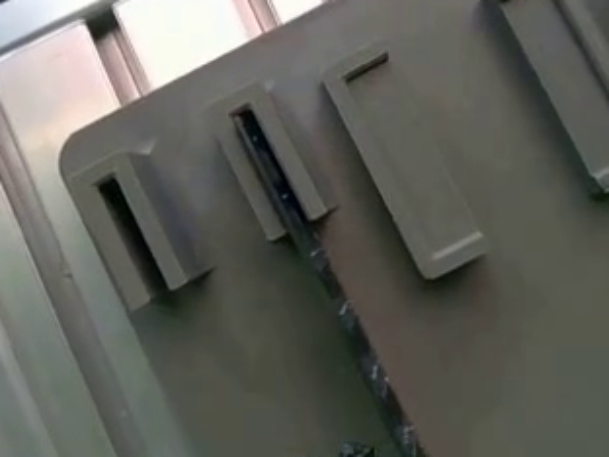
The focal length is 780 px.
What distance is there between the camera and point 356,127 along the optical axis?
0.19m

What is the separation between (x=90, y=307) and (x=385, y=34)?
108 millimetres

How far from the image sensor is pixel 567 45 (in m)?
0.19

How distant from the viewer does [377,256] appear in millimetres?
201

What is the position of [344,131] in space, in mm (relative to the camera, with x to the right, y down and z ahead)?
(10, -25, 199)

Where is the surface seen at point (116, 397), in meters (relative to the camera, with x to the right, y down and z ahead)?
(-0.051, 0.046, 0.212)

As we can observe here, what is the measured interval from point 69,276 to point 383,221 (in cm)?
8.7

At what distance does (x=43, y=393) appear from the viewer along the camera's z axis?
212 mm

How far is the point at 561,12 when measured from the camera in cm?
18.7

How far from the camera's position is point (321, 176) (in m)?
0.20

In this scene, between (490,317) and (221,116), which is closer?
(221,116)

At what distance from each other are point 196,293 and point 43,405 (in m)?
0.05

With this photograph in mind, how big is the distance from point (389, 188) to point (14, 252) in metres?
0.10

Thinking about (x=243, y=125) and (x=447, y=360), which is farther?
(x=447, y=360)

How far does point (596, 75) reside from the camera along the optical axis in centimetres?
18.7

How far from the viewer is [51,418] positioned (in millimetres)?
212
